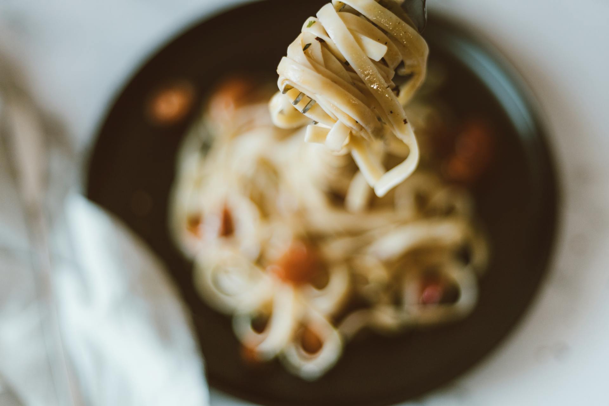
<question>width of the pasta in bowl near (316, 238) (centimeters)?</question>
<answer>Looks like 17.0 cm.</answer>
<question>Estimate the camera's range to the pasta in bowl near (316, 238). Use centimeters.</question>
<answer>Looks like 34.8 cm.</answer>
